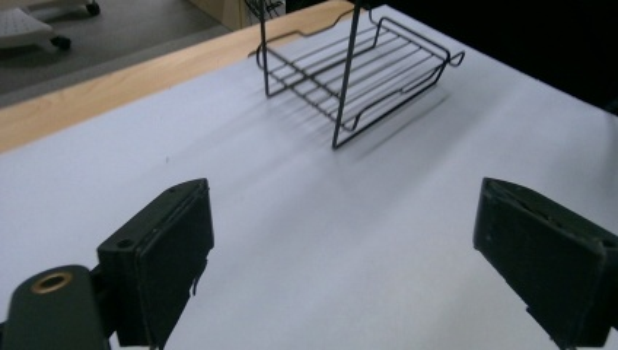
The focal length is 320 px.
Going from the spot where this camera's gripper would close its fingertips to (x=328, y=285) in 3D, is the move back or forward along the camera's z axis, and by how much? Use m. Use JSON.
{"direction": "forward", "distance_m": 0.119}

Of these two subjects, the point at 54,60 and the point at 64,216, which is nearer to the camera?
the point at 64,216

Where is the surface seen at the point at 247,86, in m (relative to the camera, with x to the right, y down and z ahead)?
(-0.073, -0.104, 0.371)

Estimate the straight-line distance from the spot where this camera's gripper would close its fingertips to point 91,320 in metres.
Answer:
0.079

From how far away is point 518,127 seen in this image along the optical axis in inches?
14.59

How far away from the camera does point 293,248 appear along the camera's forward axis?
24.8cm

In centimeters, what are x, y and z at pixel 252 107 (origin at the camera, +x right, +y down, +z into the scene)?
(-6.3, -7.5, 35.0)

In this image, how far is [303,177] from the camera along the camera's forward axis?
0.295m

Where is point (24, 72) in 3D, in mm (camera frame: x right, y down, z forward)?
(-1174, -424, 1292)

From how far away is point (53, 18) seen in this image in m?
1.565

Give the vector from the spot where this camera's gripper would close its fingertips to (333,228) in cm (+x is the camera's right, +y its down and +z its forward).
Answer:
(1.0, 3.7, 15.0)

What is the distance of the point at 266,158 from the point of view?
0.305 metres

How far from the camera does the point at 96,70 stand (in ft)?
4.409

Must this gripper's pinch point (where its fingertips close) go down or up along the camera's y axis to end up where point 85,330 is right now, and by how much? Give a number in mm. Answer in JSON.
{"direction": "down", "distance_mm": 17}

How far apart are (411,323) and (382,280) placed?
0.112 ft

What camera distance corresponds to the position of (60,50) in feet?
4.617

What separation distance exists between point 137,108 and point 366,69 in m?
0.280

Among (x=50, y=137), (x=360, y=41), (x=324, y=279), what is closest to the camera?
(x=324, y=279)

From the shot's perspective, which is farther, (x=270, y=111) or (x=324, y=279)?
(x=270, y=111)

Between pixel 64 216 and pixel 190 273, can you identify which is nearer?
pixel 190 273

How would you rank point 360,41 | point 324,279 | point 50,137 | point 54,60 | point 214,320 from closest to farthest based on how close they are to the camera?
point 214,320 → point 324,279 → point 50,137 → point 360,41 → point 54,60

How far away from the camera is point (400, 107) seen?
373mm

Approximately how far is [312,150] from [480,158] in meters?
0.178

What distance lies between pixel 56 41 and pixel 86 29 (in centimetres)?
19.5

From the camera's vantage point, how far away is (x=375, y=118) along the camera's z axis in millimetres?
351

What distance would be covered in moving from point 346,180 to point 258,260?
11.0 cm

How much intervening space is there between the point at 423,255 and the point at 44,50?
5.963 feet
